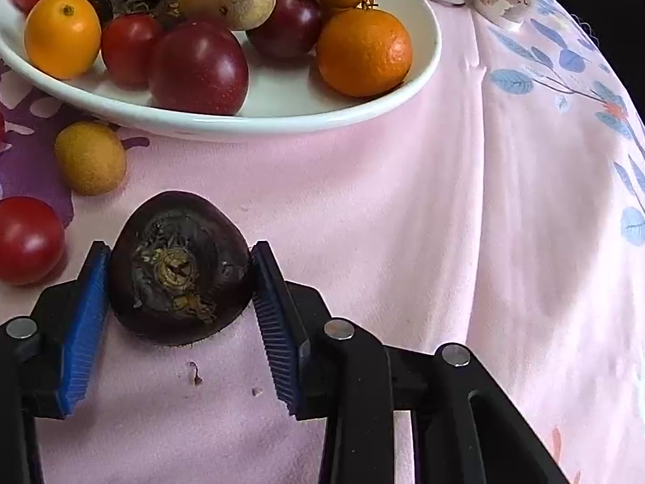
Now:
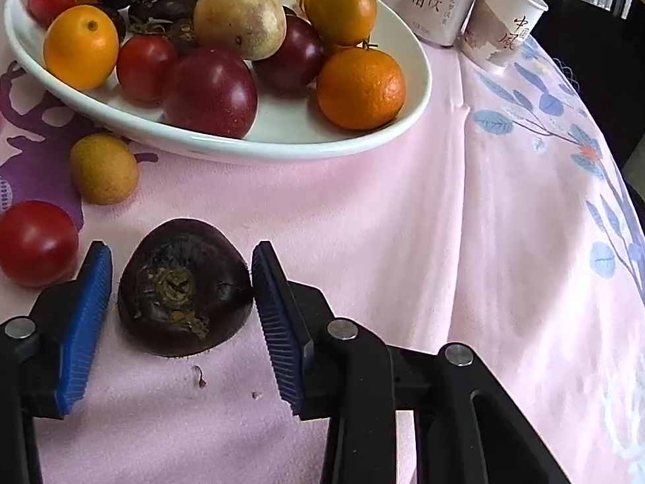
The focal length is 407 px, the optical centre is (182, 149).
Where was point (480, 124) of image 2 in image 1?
[498, 84]
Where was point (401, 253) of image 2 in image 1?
[416, 229]
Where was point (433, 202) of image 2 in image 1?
[450, 171]
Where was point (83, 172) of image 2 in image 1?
[66, 163]
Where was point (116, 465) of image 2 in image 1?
[108, 468]
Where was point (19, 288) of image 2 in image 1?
[9, 287]
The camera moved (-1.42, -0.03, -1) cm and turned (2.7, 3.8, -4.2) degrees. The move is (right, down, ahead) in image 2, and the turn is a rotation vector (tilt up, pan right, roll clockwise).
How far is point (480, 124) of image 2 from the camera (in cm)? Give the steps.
In image 1: (498, 84)
Lens distortion: too large to triangulate
Depth by eye ≈ 22.7 cm
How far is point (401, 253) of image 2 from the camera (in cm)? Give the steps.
In image 1: (416, 229)
Lens distortion: too large to triangulate
Depth by eye ≈ 15.5 cm
